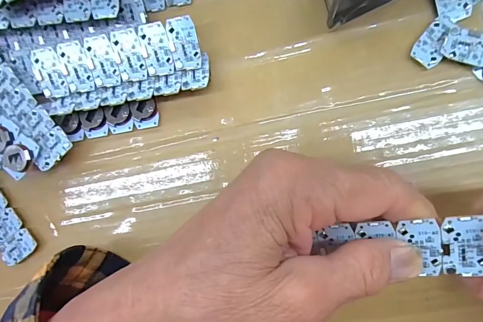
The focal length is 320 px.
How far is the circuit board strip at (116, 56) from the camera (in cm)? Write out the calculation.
Endpoints: (33, 73), (197, 39)
Real size ≈ 10.8 cm
Size in pixels = √((197 - 33)² + (73 - 39)²) = 167 px
Depth = focal length × real size / size in pixels = 320 × 10.8 / 167 = 20.7 cm
